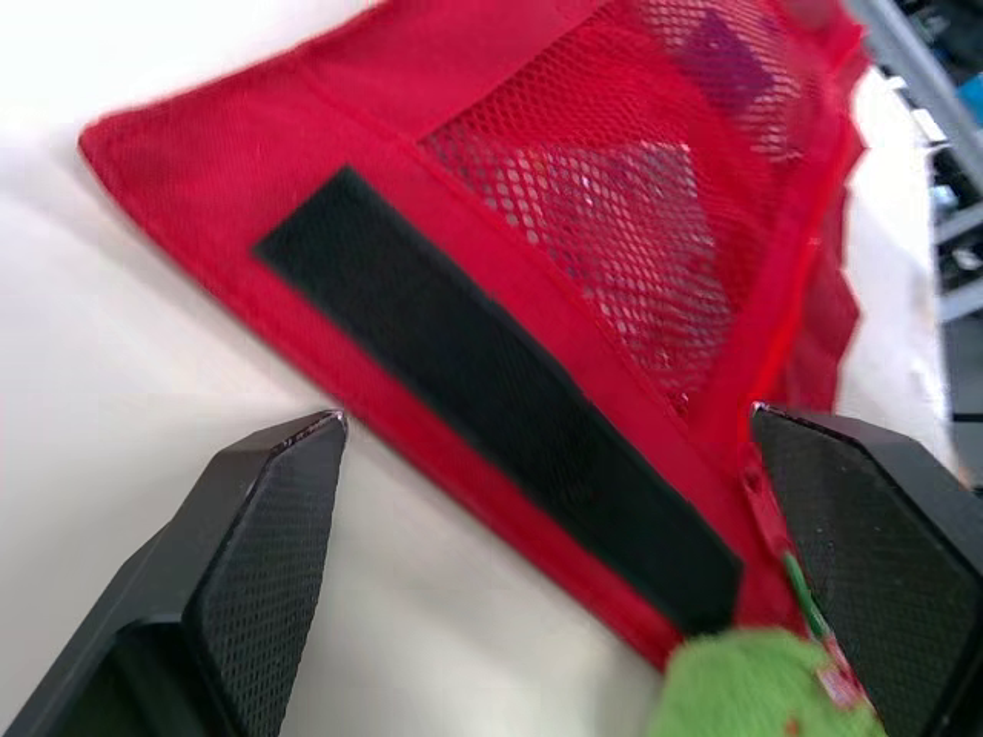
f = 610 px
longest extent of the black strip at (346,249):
0.116 m
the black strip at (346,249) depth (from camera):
0.104 m
